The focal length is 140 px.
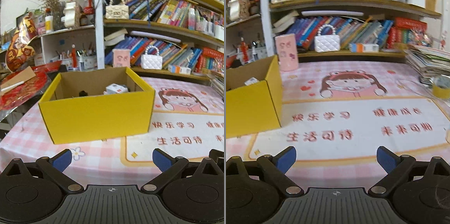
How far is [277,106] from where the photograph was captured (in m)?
0.300

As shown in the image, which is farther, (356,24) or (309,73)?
(356,24)

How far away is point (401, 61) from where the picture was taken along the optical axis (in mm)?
716

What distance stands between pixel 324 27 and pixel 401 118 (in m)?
0.578

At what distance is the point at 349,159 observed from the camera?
0.793 ft

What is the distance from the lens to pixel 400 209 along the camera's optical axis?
0.042 m

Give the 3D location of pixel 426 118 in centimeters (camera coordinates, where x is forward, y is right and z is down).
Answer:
(32.6, 23.0, 1.5)

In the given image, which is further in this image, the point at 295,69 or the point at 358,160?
the point at 295,69

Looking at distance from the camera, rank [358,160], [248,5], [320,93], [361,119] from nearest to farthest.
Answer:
1. [358,160]
2. [361,119]
3. [320,93]
4. [248,5]

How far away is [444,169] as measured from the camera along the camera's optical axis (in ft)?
0.212

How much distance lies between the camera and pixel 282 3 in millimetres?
503

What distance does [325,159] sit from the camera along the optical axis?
242 millimetres

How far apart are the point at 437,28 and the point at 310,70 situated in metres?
0.815

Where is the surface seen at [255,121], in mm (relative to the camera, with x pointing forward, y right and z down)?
(274, -176, 19)

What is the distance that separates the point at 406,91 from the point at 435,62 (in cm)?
22.5

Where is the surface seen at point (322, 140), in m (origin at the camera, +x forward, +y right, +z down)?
(0.279, -0.031, 0.055)

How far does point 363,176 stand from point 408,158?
0.149m

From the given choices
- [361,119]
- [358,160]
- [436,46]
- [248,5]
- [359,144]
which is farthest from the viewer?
[436,46]

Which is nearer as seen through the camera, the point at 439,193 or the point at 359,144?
the point at 439,193

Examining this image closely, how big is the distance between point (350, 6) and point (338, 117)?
65.9 centimetres

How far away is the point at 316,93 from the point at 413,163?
1.234 ft

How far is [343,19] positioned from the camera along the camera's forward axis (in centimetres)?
63.5

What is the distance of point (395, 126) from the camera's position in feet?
1.004
